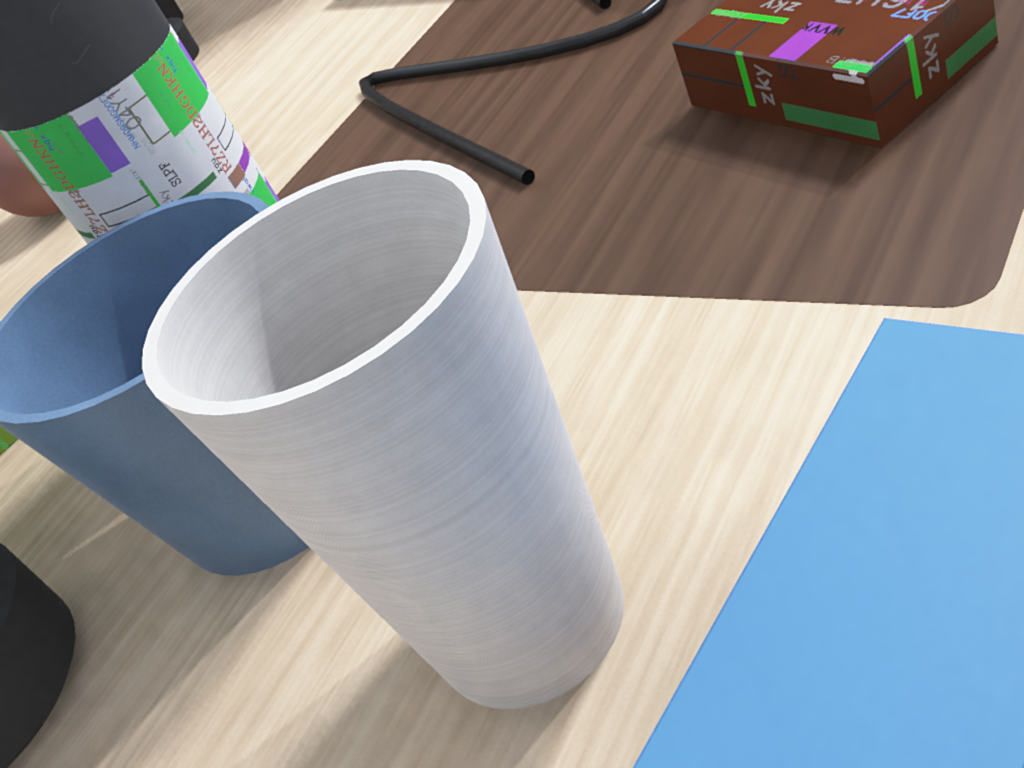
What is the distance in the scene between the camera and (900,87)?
0.344 m

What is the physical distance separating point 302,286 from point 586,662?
104mm

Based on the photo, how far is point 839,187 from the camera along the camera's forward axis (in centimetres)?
34.4

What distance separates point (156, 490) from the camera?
0.935 ft

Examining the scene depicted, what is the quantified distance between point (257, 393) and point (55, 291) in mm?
126

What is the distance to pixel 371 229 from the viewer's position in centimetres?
23.1

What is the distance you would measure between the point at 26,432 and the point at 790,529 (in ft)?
0.599

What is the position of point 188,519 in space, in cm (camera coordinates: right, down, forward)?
(-8.7, 3.6, 29.6)

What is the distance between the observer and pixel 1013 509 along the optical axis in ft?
0.625

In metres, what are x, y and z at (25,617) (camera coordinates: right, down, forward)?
(-0.134, 0.064, 0.304)

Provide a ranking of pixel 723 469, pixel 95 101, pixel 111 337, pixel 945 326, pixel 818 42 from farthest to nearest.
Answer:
pixel 818 42
pixel 111 337
pixel 95 101
pixel 723 469
pixel 945 326

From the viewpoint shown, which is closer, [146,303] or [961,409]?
[961,409]

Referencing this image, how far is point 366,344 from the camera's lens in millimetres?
246

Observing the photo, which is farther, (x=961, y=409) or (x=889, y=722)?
(x=961, y=409)

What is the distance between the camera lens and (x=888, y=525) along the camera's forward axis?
0.649 ft

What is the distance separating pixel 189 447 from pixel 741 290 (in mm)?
163

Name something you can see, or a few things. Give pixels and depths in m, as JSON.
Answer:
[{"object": "box", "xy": [833, 61], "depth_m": 0.345}]

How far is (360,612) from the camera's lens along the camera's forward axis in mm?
292
